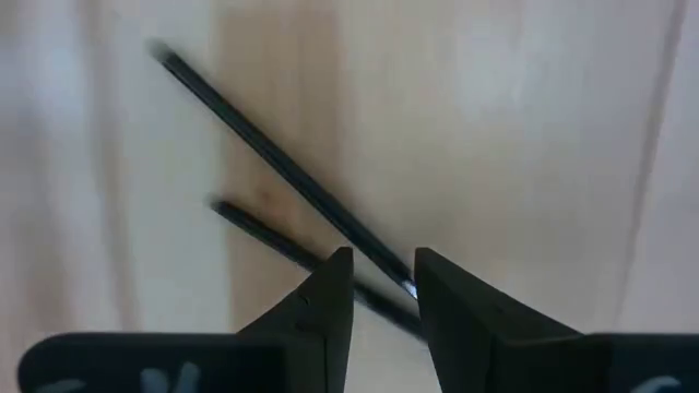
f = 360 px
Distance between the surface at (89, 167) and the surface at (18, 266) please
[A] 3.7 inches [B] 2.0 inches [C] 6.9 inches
[B]
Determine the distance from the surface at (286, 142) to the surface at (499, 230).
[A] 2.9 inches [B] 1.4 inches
[A]
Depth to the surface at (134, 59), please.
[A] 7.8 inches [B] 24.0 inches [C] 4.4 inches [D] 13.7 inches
[C]
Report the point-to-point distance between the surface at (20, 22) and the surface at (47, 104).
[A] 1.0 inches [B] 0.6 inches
[A]
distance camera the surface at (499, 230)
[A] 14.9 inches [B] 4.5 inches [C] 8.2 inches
[B]
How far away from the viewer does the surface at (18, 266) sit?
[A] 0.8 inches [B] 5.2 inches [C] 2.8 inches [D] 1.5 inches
[B]
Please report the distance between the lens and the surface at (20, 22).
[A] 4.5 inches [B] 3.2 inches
[A]
